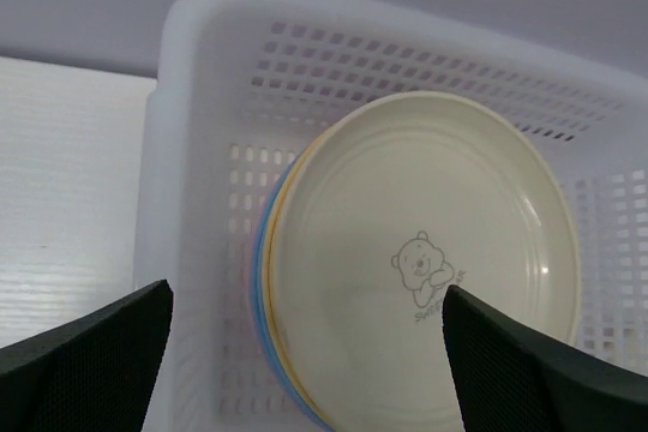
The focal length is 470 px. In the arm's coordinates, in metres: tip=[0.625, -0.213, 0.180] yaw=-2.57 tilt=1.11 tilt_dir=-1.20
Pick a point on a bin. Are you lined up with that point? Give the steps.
Bin: pixel (183, 124)
Going straight down, the gripper lands at: (223, 305)
Offset right in the picture ~ -0.038 m
Offset up in the picture ~ 0.073 m
Picture right, in the arm's axes = (cos(yaw), sin(yaw)) = (cos(-2.57), sin(-2.57)) = (-0.841, -0.541)
Picture up, in the arm's axes = (-sin(yaw), cos(yaw)) = (0.541, -0.841)
Move = offset right * picture right + offset up * picture up = -0.038 * (-0.841, -0.541) + 0.073 * (0.541, -0.841) = (0.071, -0.041) m
Target = tip + move = (0.625, -0.213) + (0.071, -0.041) = (0.696, -0.254) m
Length of the move = sqrt(0.071**2 + (-0.041)**2) = 0.082 m
Lined up (within 0.02 m)? 0.082 >= 0.02, so no
